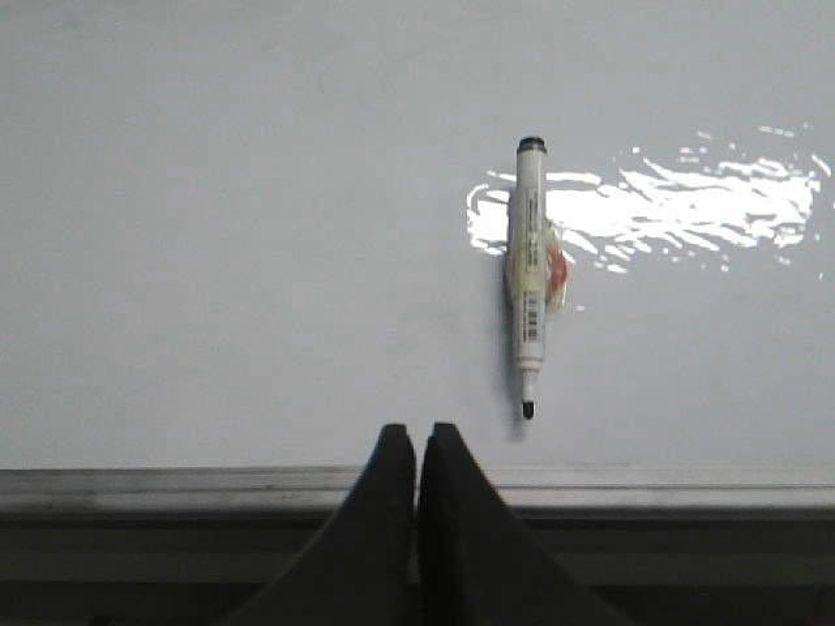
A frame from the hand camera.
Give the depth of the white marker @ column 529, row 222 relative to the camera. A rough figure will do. 32 centimeters
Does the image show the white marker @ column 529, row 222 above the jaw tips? yes
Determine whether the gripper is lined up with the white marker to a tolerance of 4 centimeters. no
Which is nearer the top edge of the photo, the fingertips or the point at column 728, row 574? the fingertips
